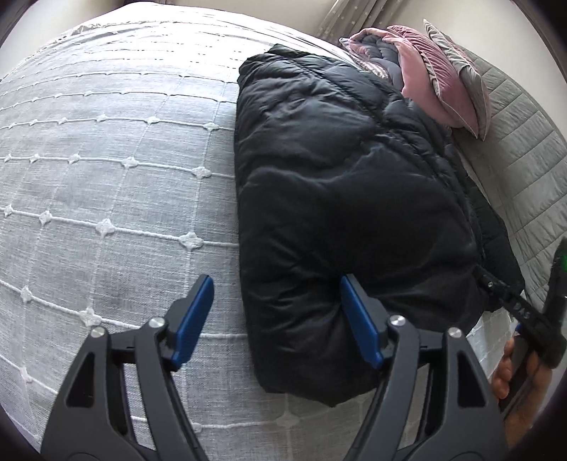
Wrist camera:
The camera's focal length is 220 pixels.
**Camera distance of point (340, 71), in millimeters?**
168 millimeters.

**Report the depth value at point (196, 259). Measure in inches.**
5.3 inches.

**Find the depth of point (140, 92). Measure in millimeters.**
203 millimeters.

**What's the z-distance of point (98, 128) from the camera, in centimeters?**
15.2 centimeters.

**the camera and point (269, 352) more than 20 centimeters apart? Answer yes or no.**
No.

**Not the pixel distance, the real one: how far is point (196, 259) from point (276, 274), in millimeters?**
58 millimeters.

